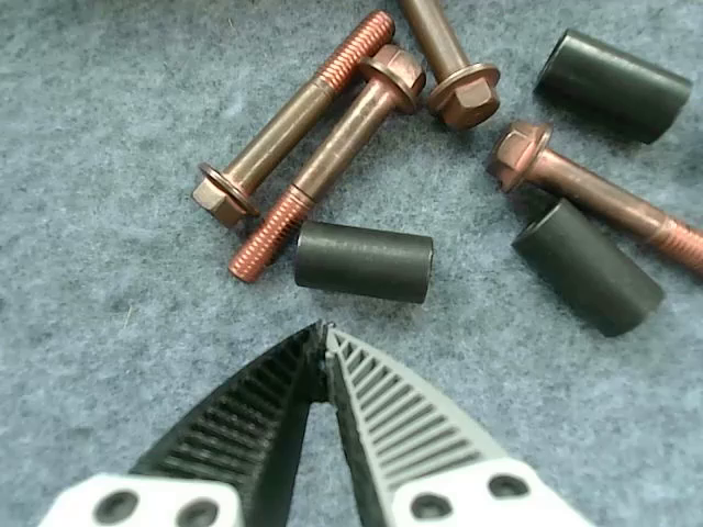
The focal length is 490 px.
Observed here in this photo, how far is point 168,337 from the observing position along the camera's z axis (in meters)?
0.14

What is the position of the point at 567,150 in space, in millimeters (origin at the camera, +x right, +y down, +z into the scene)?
(59, -31, 136)

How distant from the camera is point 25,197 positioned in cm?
14.7

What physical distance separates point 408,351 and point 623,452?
0.198 feet

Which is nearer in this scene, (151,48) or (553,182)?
(553,182)

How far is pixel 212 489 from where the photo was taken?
7.4 cm

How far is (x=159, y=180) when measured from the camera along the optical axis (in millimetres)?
145

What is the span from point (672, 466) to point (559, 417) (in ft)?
0.10

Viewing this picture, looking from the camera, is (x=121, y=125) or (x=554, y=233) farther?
(x=121, y=125)

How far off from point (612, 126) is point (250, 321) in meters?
0.11

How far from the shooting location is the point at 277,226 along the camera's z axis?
0.437 ft

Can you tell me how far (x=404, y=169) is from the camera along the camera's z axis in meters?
0.14

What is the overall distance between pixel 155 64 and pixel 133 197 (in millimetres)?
41

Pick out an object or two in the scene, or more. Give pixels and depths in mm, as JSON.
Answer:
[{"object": "grey carpet", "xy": [100, 331], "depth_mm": 141}, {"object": "black sleeve", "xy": [363, 262], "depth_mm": 123}]

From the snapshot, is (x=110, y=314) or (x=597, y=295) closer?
(x=597, y=295)

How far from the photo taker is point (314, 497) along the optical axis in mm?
133

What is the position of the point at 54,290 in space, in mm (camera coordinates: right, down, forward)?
(-85, 7, 143)

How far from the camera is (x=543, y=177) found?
0.411ft
